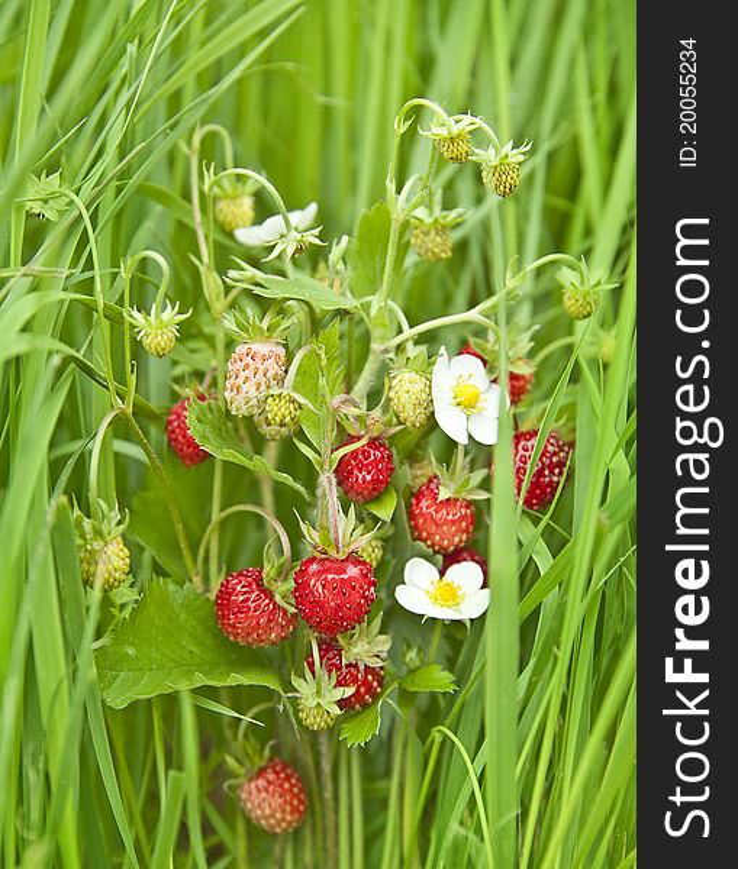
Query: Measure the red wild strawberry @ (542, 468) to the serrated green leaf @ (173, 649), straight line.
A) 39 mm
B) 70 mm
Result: B
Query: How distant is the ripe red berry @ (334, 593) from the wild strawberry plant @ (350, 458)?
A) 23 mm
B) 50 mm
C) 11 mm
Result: A
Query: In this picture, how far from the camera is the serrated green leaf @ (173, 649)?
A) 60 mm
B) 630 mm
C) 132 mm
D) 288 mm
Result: D
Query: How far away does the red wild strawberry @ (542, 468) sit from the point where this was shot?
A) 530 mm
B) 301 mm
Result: B
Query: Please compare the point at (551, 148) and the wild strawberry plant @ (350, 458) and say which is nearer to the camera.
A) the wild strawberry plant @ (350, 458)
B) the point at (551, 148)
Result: A
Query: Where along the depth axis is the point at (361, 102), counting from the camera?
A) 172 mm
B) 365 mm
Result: B
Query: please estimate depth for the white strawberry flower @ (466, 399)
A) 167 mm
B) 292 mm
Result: B
